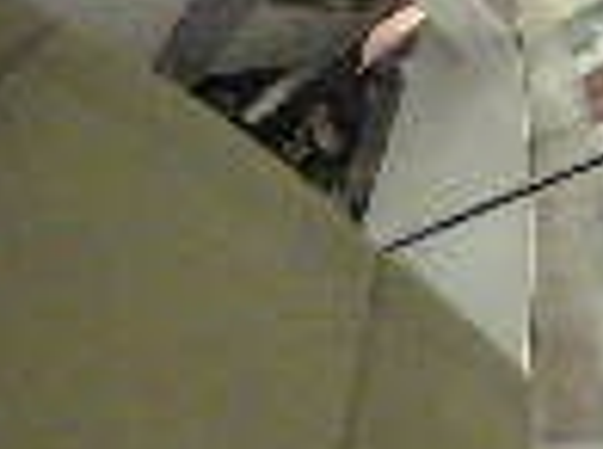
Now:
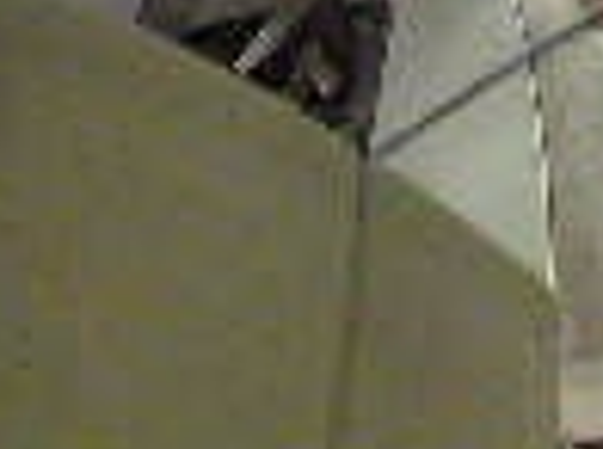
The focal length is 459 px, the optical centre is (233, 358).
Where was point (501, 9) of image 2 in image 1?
[509, 94]
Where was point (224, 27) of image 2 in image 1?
[238, 78]
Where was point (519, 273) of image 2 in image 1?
[500, 355]
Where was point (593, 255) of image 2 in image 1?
[569, 343]
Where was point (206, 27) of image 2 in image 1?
[220, 76]
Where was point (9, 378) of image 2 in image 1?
[43, 419]
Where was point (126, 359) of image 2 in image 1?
[152, 414]
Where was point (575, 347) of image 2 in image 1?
[544, 431]
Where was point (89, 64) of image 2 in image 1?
[145, 126]
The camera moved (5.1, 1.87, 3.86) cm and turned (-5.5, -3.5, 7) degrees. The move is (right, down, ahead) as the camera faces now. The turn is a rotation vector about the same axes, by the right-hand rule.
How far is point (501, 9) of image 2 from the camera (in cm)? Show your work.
Same point in image 1: (509, 94)
Lens distortion: too large to triangulate
Estimated depth ≈ 271.1 cm
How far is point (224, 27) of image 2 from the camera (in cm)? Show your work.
Same point in image 1: (238, 78)
Lens distortion: too large to triangulate
Estimated depth ≈ 484.4 cm
